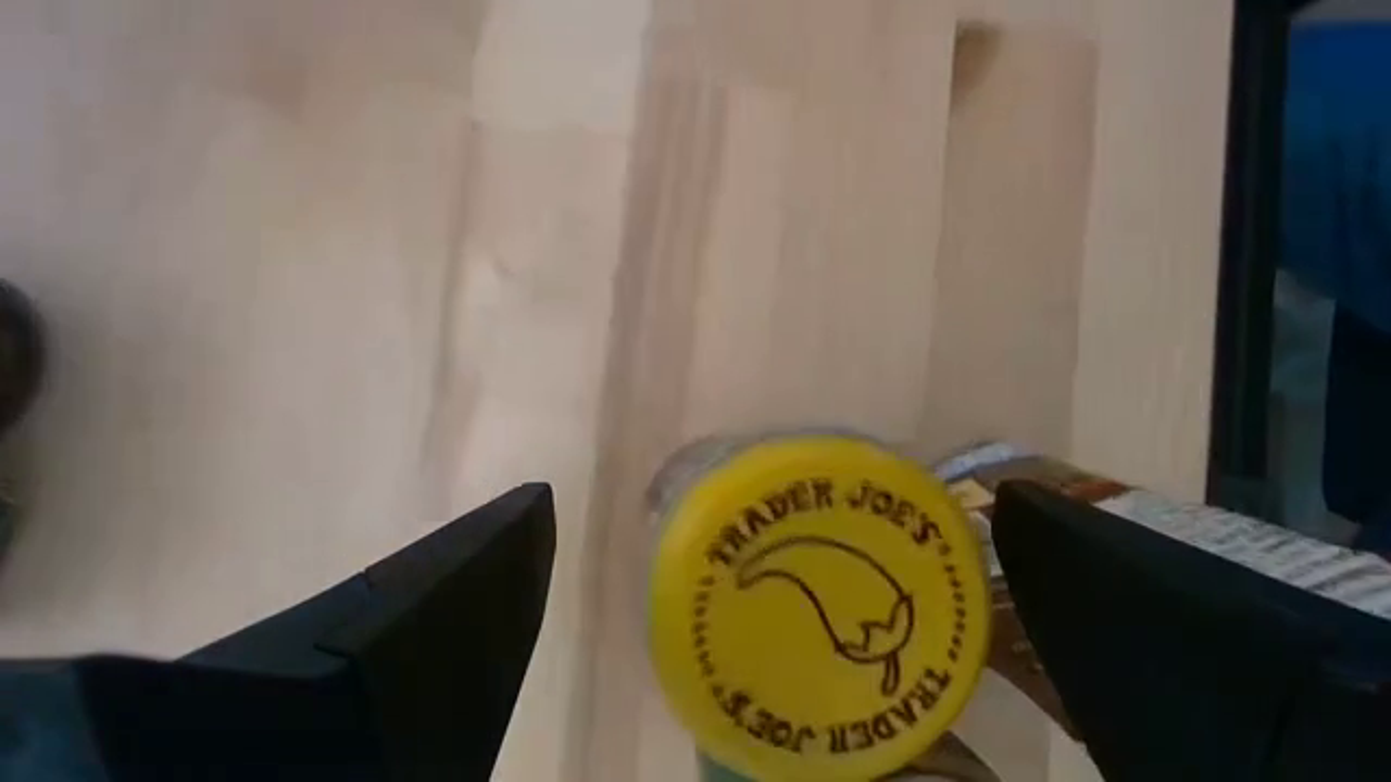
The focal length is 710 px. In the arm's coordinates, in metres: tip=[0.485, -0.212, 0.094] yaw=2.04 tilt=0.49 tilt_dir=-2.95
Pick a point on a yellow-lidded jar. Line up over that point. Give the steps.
Yellow-lidded jar: pixel (820, 609)
Where the gripper would land: (766, 520)
Offset right in the image ≈ 0.004 m
Offset up in the image ≈ -0.011 m
Image right, in the arm's axes = (cos(yaw), sin(yaw)) = (cos(2.04), sin(2.04)) = (-0.452, 0.892)
Image up, in the arm's axes = (-sin(yaw), cos(yaw)) = (-0.892, -0.452)
Move = offset right × image right + offset up × image up = 0.004 × (-0.452, 0.892) + (-0.011) × (-0.892, -0.452) = (0.008, 0.009) m
Goal = tip + move = (0.485, -0.212) + (0.008, 0.009) = (0.493, -0.203) m
Length of the move = √(0.008² + 0.009²) = 0.012 m
Lined up before moving (within 0.02 m)? 0.012 < 0.02, so yes
